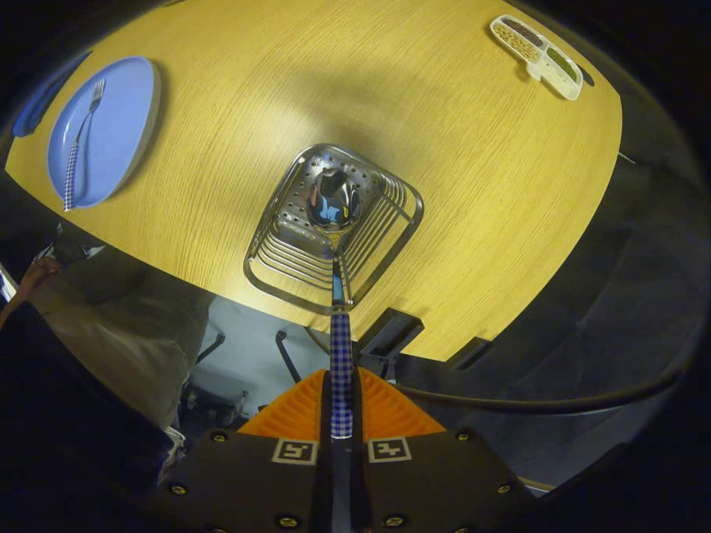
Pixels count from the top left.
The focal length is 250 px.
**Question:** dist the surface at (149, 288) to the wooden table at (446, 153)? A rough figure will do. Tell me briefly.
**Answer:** ~53 centimetres

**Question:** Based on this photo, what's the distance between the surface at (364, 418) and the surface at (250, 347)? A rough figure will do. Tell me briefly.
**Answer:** Estimated: 136 centimetres.

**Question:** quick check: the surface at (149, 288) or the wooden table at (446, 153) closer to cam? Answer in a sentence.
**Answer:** The wooden table at (446, 153) is nearer the lens.

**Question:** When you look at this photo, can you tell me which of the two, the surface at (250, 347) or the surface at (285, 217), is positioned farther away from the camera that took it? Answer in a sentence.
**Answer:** The farther one is the surface at (250, 347).

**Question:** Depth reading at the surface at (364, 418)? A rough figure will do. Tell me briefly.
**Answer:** Looks like 9 centimetres.

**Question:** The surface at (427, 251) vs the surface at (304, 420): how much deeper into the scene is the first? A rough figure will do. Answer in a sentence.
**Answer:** The surface at (427, 251) is farther by 18 centimetres.

